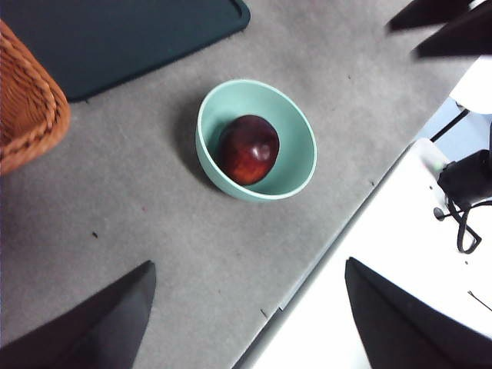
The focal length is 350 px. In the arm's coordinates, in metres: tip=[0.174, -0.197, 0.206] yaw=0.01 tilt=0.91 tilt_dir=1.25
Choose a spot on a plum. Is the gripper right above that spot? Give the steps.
Plum: at (249, 148)
Spot straight below the gripper: (163, 327)
Error right in the image ≈ 0.049 m
Error up in the image ≈ 0.143 m
Image right, in the arm's axes = (cos(yaw), sin(yaw)) = (cos(0.01), sin(0.01)) = (1.000, 0.010)
Image up, in the arm's axes = (-sin(yaw), cos(yaw)) = (-0.010, 1.000)
Move = error right × image right + error up × image up = 0.049 × (1.000, 0.010) + 0.143 × (-0.010, 1.000) = (0.048, 0.143) m
Goal = tip + move = (0.174, -0.197) + (0.048, 0.143) = (0.222, -0.054) m
Length of the move = √(0.048² + 0.143²) = 0.151 m
Lined up (within 0.02 m)? 0.151 ≥ 0.02, so no
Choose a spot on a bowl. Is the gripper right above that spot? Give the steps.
Bowl: at (297, 165)
Spot straight below the gripper: (163, 327)
Error right in the image ≈ 0.108 m
Error up in the image ≈ 0.149 m
Image right, in the arm's axes = (cos(yaw), sin(yaw)) = (cos(0.01), sin(0.01)) = (1.000, 0.010)
Image up, in the arm's axes = (-sin(yaw), cos(yaw)) = (-0.010, 1.000)
Move = error right × image right + error up × image up = 0.108 × (1.000, 0.010) + 0.149 × (-0.010, 1.000) = (0.107, 0.150) m
Goal = tip + move = (0.174, -0.197) + (0.107, 0.150) = (0.281, -0.047) m
Length of the move = √(0.107² + 0.150²) = 0.184 m
Lined up (within 0.02 m)? 0.184 ≥ 0.02, so no
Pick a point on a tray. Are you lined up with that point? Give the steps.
Tray: at (116, 39)
Spot straight below the gripper: (163, 327)
Error right in the image ≈ -0.079 m
Error up in the image ≈ 0.263 m
Image right, in the arm's axes = (cos(yaw), sin(yaw)) = (cos(0.01), sin(0.01)) = (1.000, 0.010)
Image up, in the arm's axes = (-sin(yaw), cos(yaw)) = (-0.010, 1.000)
Move = error right × image right + error up × image up = -0.079 × (1.000, 0.010) + 0.263 × (-0.010, 1.000) = (-0.082, 0.262) m
Goal = tip + move = (0.174, -0.197) + (-0.082, 0.262) = (0.092, 0.065) m
Length of the move = √((-0.082)² + 0.262²) = 0.275 m
Lined up (within 0.02 m)? 0.275 ≥ 0.02, so no
